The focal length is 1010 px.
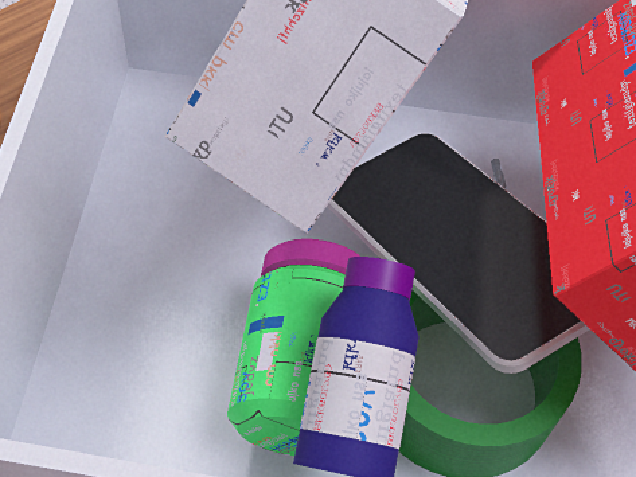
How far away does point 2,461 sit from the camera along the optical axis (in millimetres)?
372

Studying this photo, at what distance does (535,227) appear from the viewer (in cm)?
49.4

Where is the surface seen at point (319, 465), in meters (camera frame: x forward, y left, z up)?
(0.410, -0.001, -0.093)

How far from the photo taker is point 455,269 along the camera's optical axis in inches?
18.96

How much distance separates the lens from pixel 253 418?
0.458 metres

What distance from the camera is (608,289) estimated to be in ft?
1.286

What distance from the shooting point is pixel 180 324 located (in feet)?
1.750

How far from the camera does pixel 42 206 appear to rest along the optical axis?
49.2cm

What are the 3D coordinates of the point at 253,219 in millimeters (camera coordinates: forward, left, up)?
(570, 37, 11)

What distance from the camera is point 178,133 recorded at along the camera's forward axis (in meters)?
0.367

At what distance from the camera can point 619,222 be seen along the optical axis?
397 mm

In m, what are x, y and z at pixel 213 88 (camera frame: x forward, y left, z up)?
(0.359, 0.038, 0.054)
